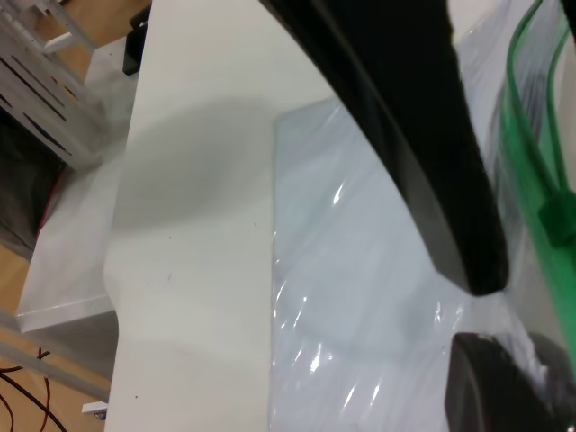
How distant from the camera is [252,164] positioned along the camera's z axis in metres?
0.409

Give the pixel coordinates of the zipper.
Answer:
[515,135]

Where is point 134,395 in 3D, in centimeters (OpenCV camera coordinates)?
(-9.2, 10.9, 34.3)

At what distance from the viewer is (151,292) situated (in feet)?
1.264

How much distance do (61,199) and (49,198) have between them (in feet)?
0.162

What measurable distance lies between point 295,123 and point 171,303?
159 millimetres

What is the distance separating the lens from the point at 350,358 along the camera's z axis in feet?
0.938

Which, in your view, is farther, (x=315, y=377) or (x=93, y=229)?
(x=93, y=229)

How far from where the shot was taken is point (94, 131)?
1022 millimetres

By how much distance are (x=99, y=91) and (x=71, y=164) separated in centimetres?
22.6

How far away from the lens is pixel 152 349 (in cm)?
35.6

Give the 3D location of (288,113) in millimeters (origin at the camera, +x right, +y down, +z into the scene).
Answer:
(4, -82, 419)

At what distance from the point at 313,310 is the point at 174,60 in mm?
334

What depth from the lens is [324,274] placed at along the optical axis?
12.72 inches

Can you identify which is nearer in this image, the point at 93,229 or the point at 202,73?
the point at 202,73

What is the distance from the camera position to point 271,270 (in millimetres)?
346

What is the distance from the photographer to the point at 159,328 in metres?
0.363

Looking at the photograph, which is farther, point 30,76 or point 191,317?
point 30,76
